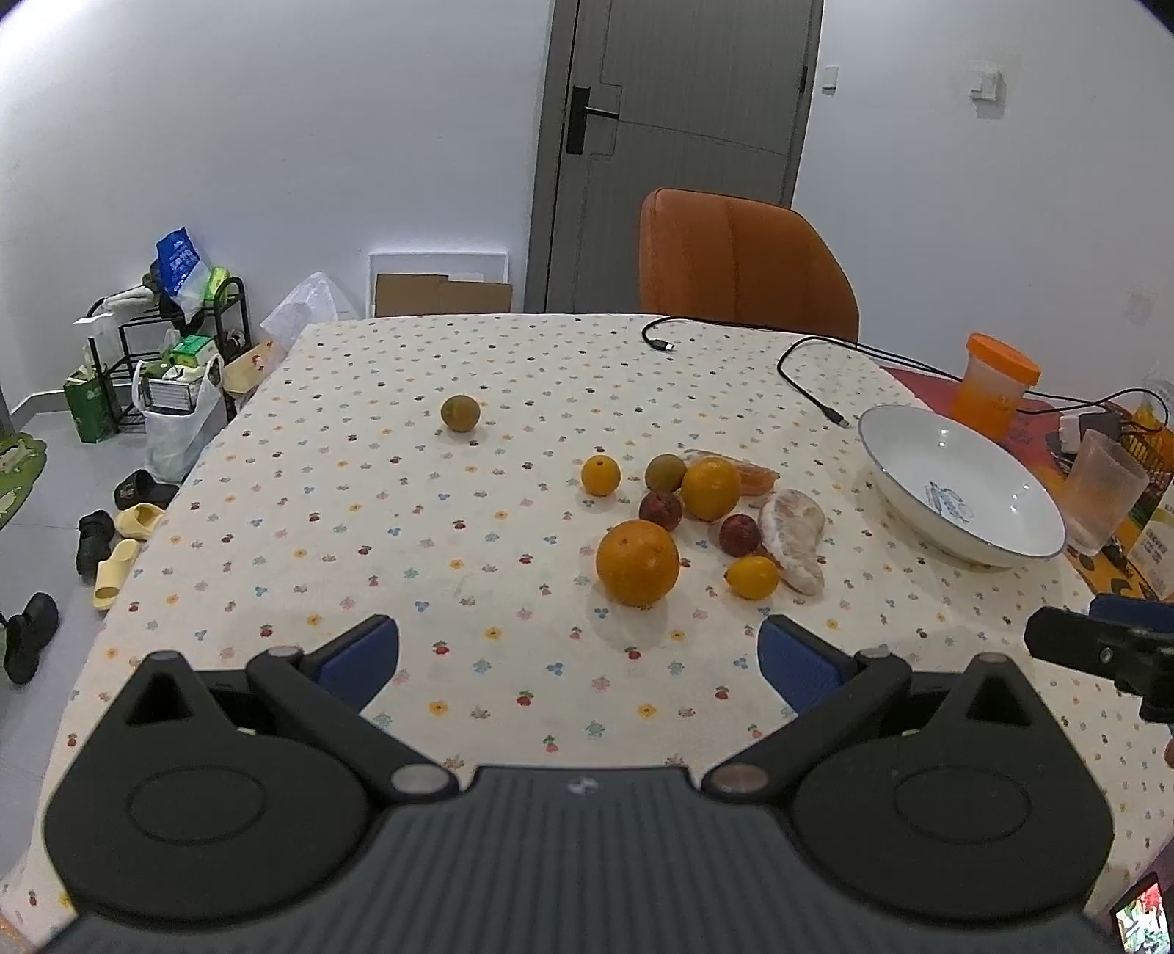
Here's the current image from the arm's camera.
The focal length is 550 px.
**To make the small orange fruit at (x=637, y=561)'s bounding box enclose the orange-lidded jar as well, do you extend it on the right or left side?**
right

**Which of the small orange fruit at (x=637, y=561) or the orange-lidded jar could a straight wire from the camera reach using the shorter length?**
the small orange fruit

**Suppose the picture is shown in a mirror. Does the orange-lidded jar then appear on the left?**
yes

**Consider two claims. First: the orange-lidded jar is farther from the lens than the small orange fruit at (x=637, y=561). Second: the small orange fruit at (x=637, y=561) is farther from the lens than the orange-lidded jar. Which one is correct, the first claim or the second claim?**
the first claim

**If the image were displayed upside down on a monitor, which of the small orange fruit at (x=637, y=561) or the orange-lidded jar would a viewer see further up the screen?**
the small orange fruit

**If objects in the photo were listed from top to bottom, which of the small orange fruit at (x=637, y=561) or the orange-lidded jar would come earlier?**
the orange-lidded jar

